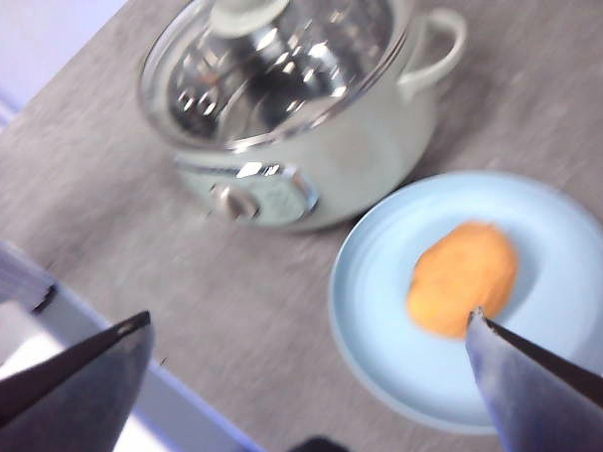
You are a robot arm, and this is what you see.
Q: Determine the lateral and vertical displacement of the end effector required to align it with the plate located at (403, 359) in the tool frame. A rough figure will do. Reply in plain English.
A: 7 centimeters right and 13 centimeters down in the gripper frame.
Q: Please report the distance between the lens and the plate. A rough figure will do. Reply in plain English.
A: Approximately 33 centimeters.
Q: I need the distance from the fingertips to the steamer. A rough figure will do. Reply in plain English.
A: 20 centimeters.
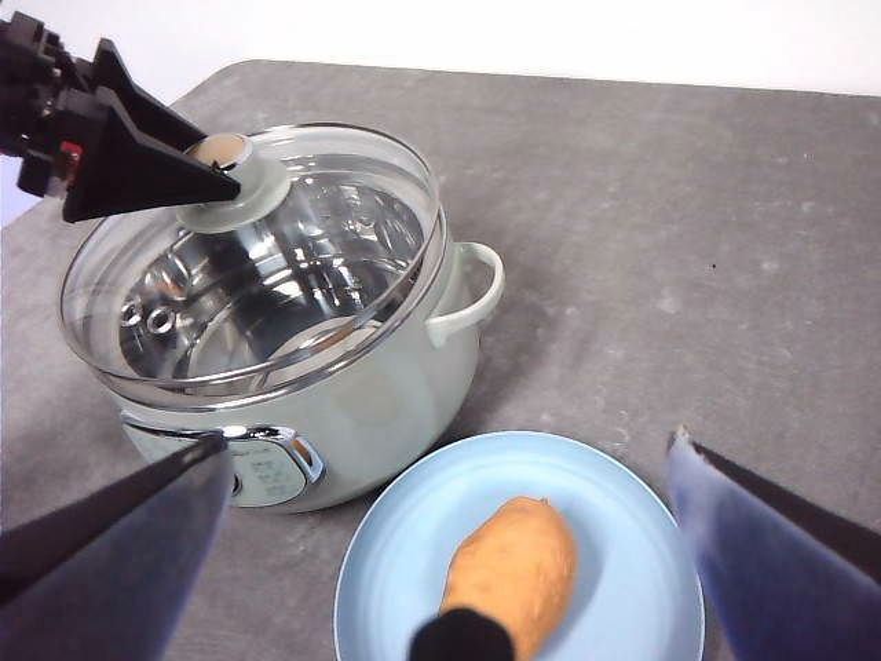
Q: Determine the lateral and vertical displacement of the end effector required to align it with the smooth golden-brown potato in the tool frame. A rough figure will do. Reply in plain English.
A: 3 centimeters right and 16 centimeters down in the gripper frame.
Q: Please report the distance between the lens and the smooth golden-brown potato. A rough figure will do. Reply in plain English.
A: Approximately 31 centimeters.
